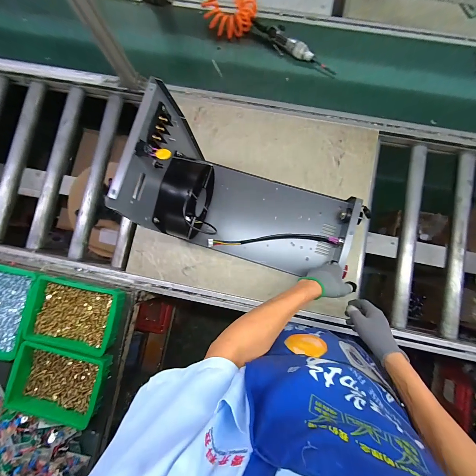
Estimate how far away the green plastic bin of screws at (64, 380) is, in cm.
70.1
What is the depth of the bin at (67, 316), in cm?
72.2
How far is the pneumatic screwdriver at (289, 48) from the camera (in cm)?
80.2
